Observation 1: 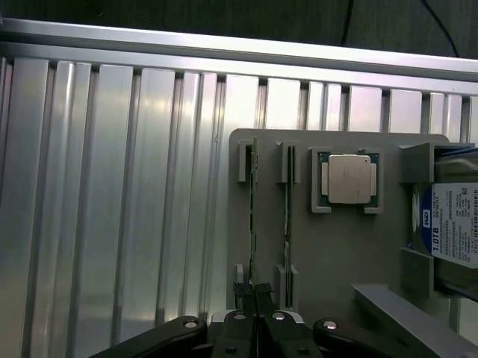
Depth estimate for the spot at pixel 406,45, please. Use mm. Approximately 1170 mm
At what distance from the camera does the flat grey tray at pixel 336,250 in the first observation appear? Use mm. Approximately 268 mm
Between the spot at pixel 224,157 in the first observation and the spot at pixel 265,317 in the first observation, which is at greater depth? The spot at pixel 224,157 in the first observation
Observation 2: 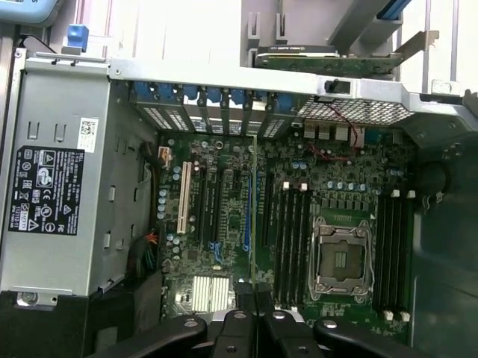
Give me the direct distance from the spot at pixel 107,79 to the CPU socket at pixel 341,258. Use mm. Approximately 317 mm
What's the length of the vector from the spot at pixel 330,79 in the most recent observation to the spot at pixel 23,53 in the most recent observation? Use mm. Approximately 232 mm
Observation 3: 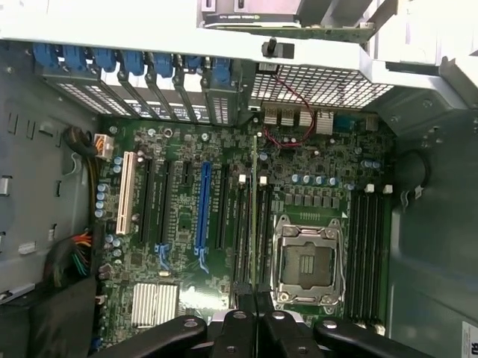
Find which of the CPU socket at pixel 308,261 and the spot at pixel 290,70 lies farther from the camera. The CPU socket at pixel 308,261
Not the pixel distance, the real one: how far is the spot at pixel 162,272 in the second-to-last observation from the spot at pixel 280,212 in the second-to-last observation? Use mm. Approximately 159 mm
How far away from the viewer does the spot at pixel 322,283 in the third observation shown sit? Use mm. Approximately 315 mm
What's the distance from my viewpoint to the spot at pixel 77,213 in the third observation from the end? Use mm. Approximately 271 mm
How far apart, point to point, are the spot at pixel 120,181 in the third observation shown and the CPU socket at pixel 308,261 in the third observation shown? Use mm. Approximately 220 mm
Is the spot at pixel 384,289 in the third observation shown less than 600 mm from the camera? Yep
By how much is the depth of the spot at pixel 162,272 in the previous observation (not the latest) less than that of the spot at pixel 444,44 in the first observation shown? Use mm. 831 mm
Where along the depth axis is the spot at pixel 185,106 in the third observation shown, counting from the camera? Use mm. Approximately 263 mm
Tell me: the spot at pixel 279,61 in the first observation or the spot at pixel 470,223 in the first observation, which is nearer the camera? The spot at pixel 470,223 in the first observation
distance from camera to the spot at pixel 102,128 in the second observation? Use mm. Approximately 221 mm
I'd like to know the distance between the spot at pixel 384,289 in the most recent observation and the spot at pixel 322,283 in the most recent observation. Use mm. Approximately 69 mm
